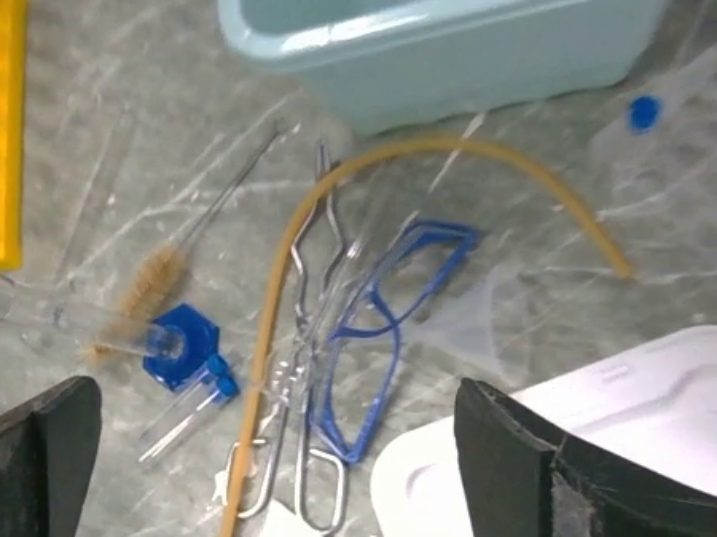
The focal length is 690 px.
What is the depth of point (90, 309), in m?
0.482
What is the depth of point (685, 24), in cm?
38.6
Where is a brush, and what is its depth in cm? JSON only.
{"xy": [161, 273], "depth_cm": 46.6}
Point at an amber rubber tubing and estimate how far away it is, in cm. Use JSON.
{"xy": [494, 152], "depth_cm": 40.2}
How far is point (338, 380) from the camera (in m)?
0.416
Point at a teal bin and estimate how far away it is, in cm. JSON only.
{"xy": [427, 24], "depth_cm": 28.2}
